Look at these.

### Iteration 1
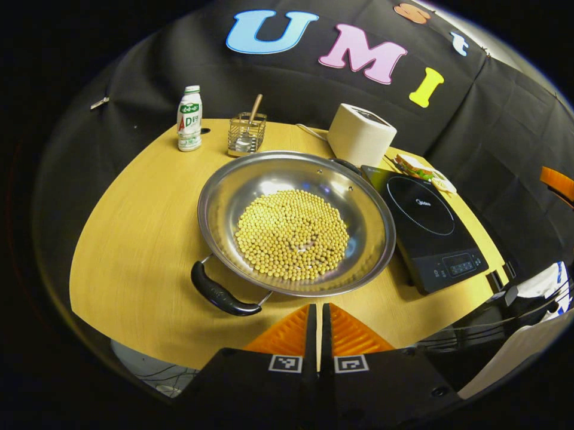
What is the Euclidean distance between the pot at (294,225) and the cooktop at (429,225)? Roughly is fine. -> 27 centimetres
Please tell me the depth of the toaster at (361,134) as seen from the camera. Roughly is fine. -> 41 centimetres
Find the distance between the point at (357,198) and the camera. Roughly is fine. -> 31 centimetres

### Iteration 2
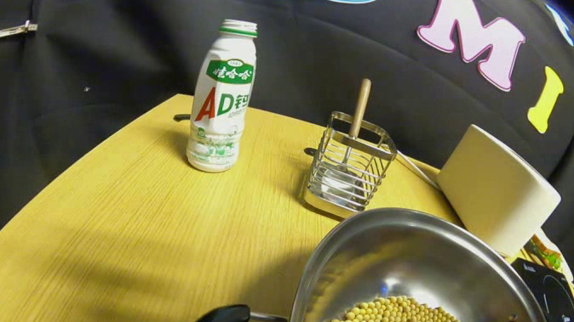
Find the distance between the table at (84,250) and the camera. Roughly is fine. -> 15 centimetres
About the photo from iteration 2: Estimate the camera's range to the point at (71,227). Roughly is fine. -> 17 centimetres

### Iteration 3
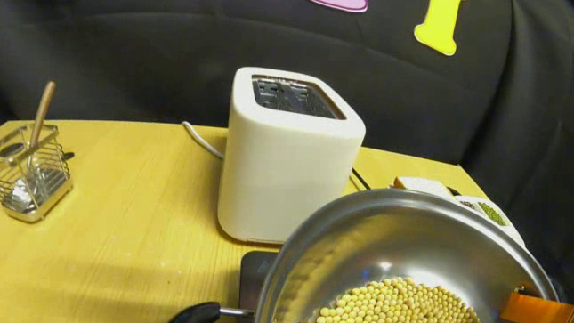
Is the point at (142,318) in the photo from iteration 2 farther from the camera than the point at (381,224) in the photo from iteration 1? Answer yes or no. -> no
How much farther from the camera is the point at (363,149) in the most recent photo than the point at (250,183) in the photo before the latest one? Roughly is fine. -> 29 centimetres
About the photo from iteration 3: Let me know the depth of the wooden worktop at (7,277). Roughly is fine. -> 16 centimetres
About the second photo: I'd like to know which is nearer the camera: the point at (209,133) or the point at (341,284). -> the point at (341,284)
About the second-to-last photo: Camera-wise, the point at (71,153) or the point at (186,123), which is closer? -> the point at (186,123)
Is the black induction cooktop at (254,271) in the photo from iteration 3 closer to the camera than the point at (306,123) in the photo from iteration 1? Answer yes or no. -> yes
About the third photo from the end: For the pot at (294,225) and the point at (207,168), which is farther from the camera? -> the point at (207,168)
